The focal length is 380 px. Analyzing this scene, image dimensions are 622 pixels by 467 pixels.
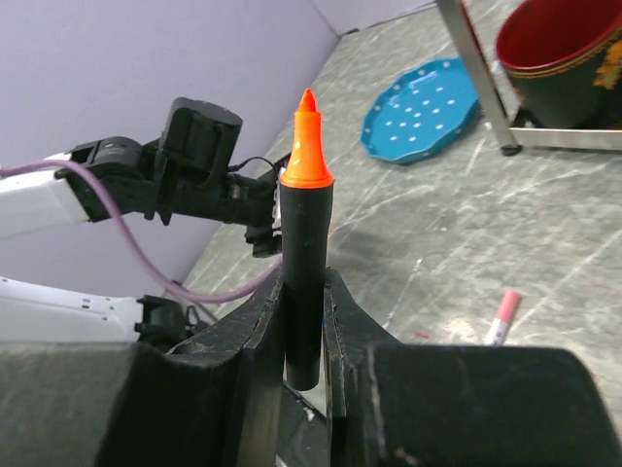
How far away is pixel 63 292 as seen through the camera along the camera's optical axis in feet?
1.50

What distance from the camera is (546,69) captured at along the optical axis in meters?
0.31

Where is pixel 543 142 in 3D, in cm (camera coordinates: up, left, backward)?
(9.5, -24.2, -40.6)

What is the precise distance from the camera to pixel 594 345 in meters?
0.30

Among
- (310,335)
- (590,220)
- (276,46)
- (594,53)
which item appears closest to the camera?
(310,335)

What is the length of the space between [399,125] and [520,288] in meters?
0.33

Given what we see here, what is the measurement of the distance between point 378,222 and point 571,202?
229 mm

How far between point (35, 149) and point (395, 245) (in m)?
0.61

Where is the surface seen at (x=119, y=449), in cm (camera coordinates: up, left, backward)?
(-1.8, 1.7, -3.2)

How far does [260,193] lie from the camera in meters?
0.43

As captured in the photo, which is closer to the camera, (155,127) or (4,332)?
(4,332)

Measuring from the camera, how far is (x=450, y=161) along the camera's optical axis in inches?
19.82

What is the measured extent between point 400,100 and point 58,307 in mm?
561

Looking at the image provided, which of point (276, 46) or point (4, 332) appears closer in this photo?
point (4, 332)

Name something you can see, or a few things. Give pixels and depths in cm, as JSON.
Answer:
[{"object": "red cup", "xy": [564, 44], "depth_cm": 37.2}, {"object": "black marker", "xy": [304, 224], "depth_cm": 11.4}]

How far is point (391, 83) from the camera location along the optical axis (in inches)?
27.17

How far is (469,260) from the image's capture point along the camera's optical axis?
41.3 cm

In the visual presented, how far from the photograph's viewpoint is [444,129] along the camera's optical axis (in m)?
0.53
